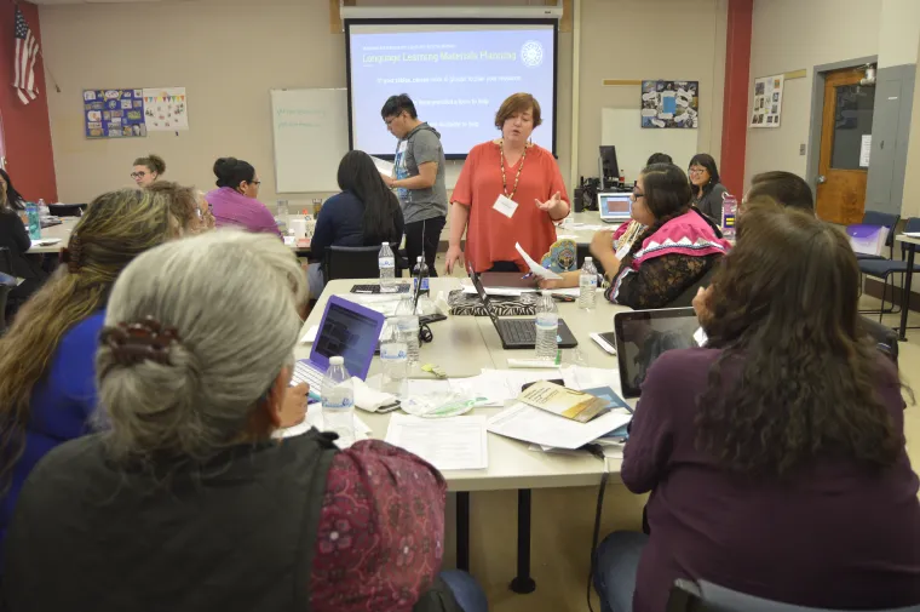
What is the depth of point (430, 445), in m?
1.674
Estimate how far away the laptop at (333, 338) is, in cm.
206.8
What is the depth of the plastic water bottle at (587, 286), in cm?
289.6
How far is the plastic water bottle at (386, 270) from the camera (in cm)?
352.6
